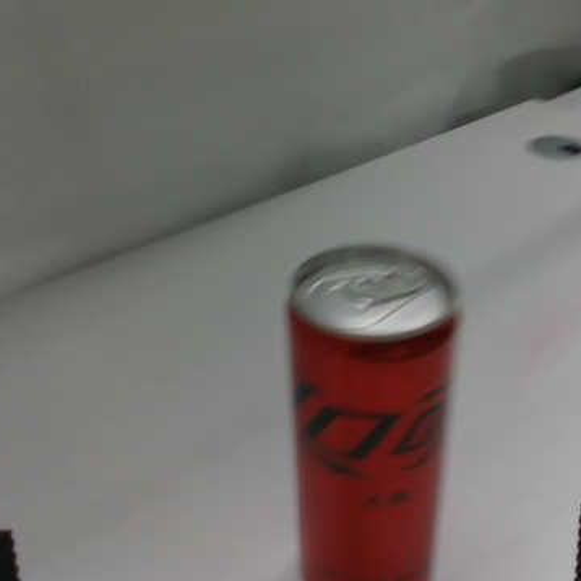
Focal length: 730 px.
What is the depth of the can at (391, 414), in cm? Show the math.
Physical span ≈ 4.7 cm
Opposite edges: (294, 414), (447, 414)
Span in the image = 447 − 294 = 153 px
Distance from the camera = focal length × physical span ÷ span in the image = 730 × 4.7 ÷ 153 = 22.4 cm
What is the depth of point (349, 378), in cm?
20.7
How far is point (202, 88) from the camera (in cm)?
50.6
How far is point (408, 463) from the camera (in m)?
0.23
